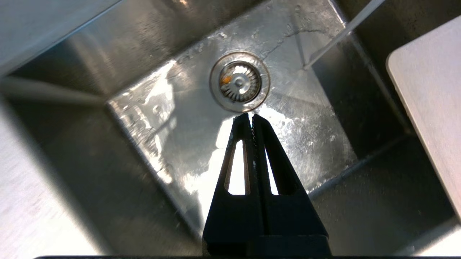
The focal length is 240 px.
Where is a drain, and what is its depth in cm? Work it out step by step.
Location: (239, 77)
Edges: (226, 55), (253, 108)
Span in the image = √((253 - 226)² + (108 - 55)²) = 59 px
Physical span ≈ 11.5 cm
Depth = focal length × physical span / span in the image = 240 × 11.5 / 59 = 46.8 cm
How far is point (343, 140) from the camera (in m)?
0.460
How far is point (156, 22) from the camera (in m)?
0.307
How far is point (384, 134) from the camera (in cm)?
45.9
